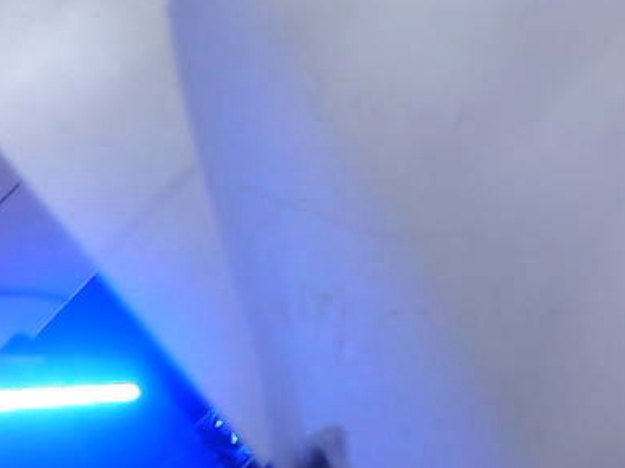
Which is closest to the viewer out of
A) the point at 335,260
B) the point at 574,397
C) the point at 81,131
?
the point at 574,397

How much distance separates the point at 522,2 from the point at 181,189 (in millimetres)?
119

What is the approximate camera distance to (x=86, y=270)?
239mm

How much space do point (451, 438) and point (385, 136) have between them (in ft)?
0.289

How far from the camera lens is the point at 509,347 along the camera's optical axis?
20.4 cm

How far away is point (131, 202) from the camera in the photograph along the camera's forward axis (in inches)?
9.30

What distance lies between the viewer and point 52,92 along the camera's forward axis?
0.811 feet

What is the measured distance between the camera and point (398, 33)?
219 mm

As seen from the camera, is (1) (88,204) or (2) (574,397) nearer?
(2) (574,397)

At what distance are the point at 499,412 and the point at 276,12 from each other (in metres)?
0.137

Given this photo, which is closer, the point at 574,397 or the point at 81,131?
the point at 574,397

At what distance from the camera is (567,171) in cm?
20.2

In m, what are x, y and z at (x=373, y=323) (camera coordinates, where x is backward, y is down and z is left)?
(-0.216, 0.026, -0.018)

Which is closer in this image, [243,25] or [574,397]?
[574,397]

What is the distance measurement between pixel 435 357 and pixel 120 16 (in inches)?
5.87

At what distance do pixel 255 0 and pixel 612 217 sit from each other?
127 mm

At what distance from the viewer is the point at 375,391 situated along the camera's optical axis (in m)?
0.215

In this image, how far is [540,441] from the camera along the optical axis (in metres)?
0.200

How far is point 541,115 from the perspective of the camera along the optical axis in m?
0.205

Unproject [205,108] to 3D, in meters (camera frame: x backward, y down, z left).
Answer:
(-0.233, -0.040, 0.034)

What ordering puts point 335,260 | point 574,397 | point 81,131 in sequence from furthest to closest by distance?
1. point 81,131
2. point 335,260
3. point 574,397

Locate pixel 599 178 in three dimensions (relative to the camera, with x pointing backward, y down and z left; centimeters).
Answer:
(-20.0, -1.5, -8.0)
